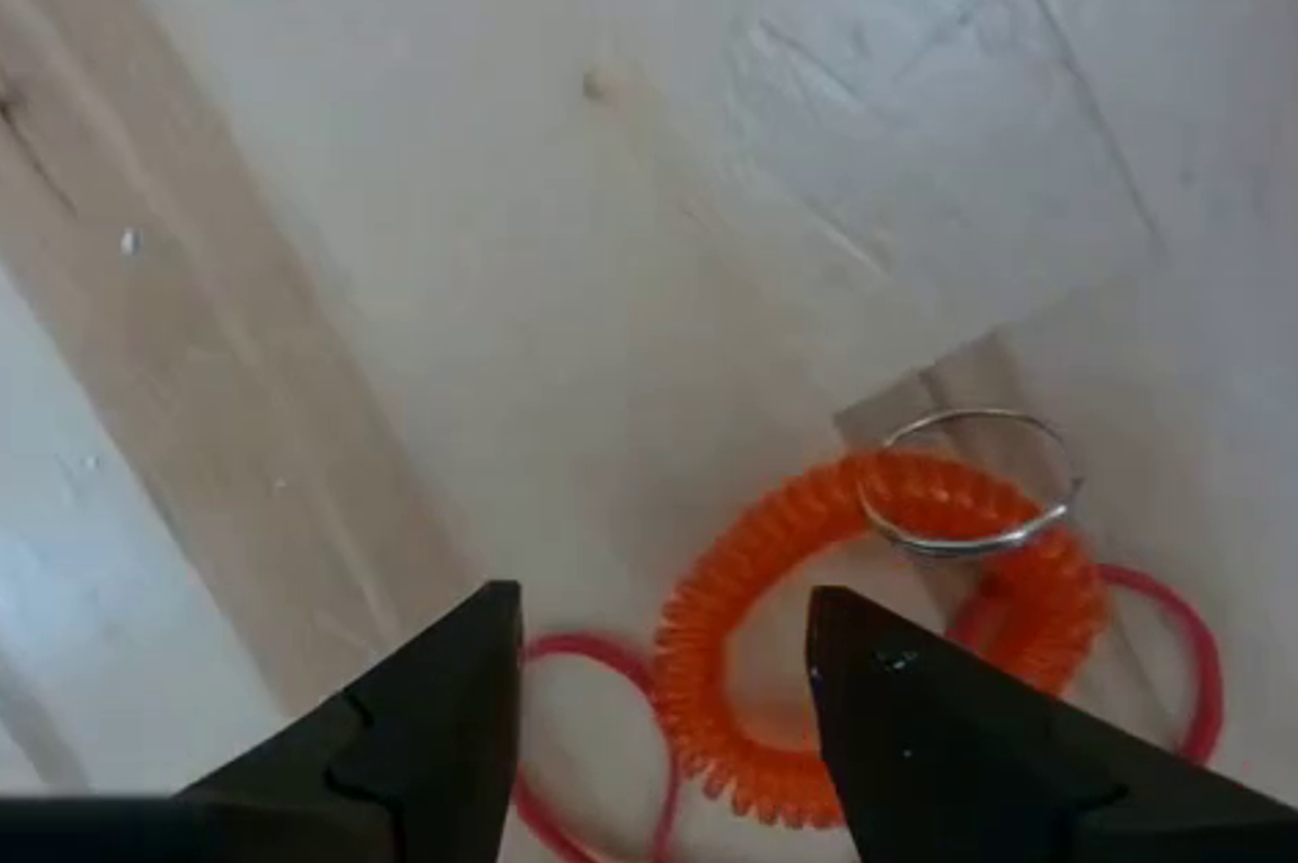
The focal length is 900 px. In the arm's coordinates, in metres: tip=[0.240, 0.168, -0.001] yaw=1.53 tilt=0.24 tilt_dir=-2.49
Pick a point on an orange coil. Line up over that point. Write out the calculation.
Orange coil: pixel (785, 531)
Going straight down, the gripper lands at: (671, 604)
Error right in the image ≈ 0.014 m
Error up in the image ≈ 0.010 m
Image right, in the arm's axes = (cos(yaw), sin(yaw)) = (cos(1.53), sin(1.53)) = (0.041, 0.999)
Image up, in the arm's axes = (-sin(yaw), cos(yaw)) = (-0.999, 0.041)
Move = error right * image right + error up * image up = 0.014 * (0.041, 0.999) + 0.010 * (-0.999, 0.041) = (-0.009, 0.014) m
New position = tip + move = (0.240, 0.168) + (-0.009, 0.014) = (0.231, 0.182) m
Length of the move = sqrt((-0.009)^2 + 0.014^2) = 0.017 m
Lined up before moving (within 0.02 m)? 0.017 < 0.02, so yes
